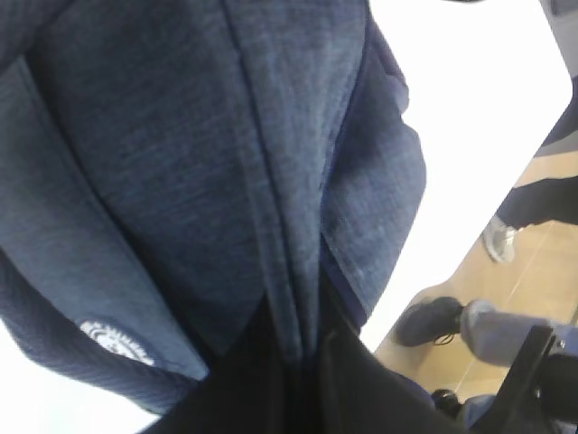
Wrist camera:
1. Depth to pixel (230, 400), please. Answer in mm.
approximately 70 mm
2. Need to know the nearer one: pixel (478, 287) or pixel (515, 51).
pixel (515, 51)
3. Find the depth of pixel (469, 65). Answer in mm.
approximately 536 mm
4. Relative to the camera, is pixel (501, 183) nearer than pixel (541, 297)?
yes
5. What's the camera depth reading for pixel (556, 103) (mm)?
approximately 649 mm
